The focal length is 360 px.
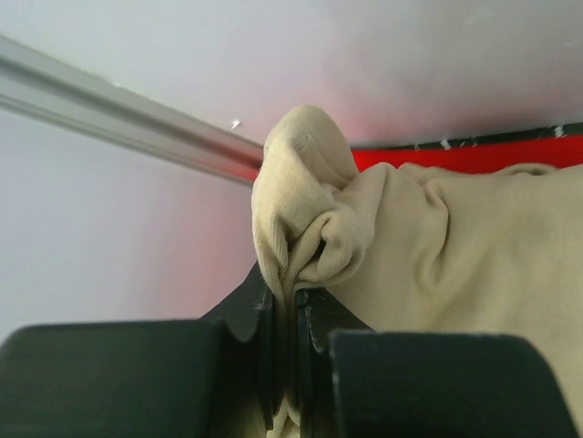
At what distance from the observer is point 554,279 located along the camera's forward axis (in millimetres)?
165

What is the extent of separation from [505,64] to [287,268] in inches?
5.16

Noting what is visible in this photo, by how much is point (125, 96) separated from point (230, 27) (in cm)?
10.6

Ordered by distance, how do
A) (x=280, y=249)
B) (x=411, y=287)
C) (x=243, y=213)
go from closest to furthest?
(x=280, y=249) < (x=411, y=287) < (x=243, y=213)

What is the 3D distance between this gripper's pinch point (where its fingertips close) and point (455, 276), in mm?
104

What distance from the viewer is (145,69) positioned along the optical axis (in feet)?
0.638

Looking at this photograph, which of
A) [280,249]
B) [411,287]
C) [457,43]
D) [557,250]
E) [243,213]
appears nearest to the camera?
[280,249]

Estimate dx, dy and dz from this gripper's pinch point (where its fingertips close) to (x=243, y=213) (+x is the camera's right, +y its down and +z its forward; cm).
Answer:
(-4.2, -2.7, 16.5)

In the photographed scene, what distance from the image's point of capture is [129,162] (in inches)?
9.71

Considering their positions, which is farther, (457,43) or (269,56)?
(269,56)

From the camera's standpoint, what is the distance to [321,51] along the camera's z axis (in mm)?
158

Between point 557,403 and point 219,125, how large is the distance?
26.0cm

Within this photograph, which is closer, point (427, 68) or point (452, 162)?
point (427, 68)

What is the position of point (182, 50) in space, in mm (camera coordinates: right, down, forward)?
(-54, -84, 172)

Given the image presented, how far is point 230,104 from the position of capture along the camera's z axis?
8.88 inches

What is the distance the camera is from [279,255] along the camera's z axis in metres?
0.099

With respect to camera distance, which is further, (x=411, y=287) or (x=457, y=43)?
(x=411, y=287)

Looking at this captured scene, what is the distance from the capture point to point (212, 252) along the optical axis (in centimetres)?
29.5

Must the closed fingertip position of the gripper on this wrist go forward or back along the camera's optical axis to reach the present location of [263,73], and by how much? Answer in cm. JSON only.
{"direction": "forward", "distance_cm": 3.4}

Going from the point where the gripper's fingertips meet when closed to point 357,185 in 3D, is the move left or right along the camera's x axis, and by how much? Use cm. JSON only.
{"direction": "right", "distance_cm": 3.0}

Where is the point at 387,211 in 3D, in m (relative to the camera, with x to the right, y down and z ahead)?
(0.050, -0.006, 0.187)

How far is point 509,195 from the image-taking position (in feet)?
0.617

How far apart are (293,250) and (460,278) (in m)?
0.133

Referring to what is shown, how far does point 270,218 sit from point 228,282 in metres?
0.217

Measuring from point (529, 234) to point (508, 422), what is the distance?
7.08 inches

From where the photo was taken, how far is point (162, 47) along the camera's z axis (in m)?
0.171

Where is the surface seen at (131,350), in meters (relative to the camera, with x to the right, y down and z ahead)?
(-0.015, 0.012, 0.033)
